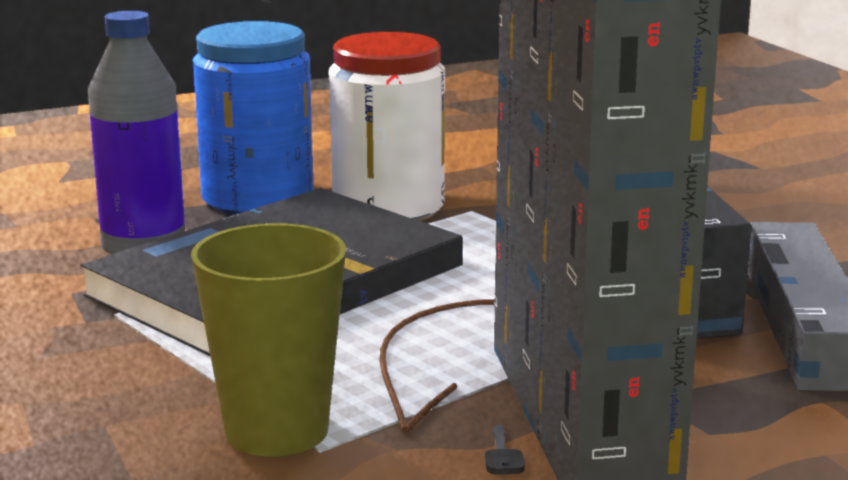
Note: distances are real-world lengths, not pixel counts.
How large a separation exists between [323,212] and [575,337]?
0.403 meters

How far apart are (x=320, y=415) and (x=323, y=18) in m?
0.781

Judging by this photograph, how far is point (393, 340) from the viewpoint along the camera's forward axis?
3.030ft

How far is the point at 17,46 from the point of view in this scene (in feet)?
4.552

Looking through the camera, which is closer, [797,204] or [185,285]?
[185,285]

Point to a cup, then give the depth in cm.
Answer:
[272, 331], 75.1 cm

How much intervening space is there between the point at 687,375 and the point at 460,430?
15.6 centimetres

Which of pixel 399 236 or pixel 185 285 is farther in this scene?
pixel 399 236

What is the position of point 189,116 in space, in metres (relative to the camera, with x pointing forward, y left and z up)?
(1.395, 0.223, 0.117)

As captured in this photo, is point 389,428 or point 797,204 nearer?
point 389,428

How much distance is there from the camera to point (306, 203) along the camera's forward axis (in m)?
1.095

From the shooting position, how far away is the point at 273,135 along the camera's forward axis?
3.651 feet

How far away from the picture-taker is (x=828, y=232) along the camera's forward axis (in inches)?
43.46

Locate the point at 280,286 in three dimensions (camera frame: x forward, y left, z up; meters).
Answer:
(0.740, 0.072, -0.023)

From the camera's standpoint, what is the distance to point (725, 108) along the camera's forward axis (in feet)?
4.649

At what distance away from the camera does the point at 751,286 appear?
1007mm

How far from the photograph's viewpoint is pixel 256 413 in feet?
2.542

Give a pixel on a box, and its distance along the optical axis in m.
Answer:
(802, 301), 0.888 m

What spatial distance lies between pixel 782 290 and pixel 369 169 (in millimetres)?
335
